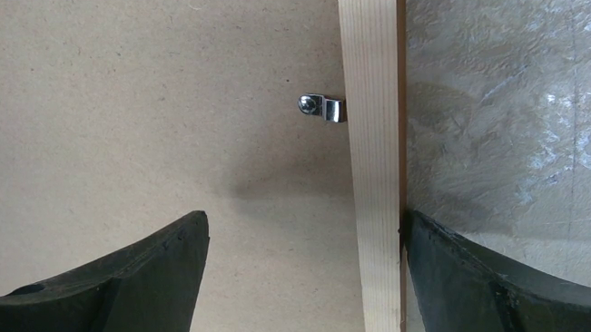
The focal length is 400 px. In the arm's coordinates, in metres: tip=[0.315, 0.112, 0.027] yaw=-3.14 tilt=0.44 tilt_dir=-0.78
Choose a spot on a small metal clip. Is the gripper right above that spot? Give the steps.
Small metal clip: pixel (315, 104)
Going straight down, the gripper lands at: (314, 205)
Error right in the image ≈ 0.001 m
Error up in the image ≈ 0.044 m
Image right, in the arm's axes = (cos(yaw), sin(yaw)) = (cos(-3.14), sin(-3.14)) = (-1.000, -0.002)
Image up, in the arm's axes = (-sin(yaw), cos(yaw)) = (0.002, -1.000)
Move = error right × image right + error up × image up = 0.001 × (-1.000, -0.002) + 0.044 × (0.002, -1.000) = (-0.001, -0.044) m
Goal = tip + move = (0.315, 0.112) + (-0.001, -0.044) = (0.314, 0.068) m
Length of the move = √((-0.001)² + (-0.044)²) = 0.044 m
Lined up (within 0.02 m)? 0.044 ≥ 0.02, so no
